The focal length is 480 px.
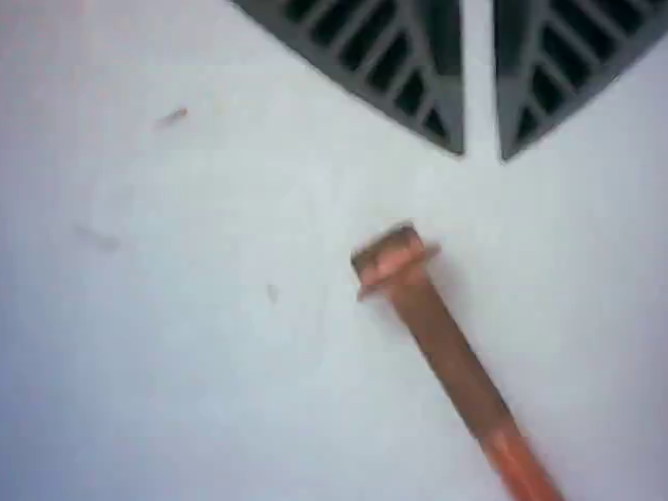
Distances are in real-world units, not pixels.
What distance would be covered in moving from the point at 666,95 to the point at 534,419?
0.16 m

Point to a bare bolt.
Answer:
(443, 347)

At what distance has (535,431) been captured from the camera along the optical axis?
23.3 centimetres

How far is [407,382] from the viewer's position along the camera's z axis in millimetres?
235

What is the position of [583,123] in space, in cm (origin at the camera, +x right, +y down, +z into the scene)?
(11.4, -5.8, 22.0)

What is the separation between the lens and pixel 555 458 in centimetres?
23.3

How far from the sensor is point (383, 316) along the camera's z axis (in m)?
0.23

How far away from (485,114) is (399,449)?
167mm

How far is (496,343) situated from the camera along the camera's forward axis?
0.23 metres

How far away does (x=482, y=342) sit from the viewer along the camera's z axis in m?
0.23

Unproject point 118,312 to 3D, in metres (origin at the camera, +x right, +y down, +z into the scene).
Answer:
(-0.109, 0.031, 0.241)

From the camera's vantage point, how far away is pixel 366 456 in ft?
0.78

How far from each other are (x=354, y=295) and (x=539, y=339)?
3.60 inches

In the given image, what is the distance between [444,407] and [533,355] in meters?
0.05

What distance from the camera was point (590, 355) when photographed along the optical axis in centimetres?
23.0
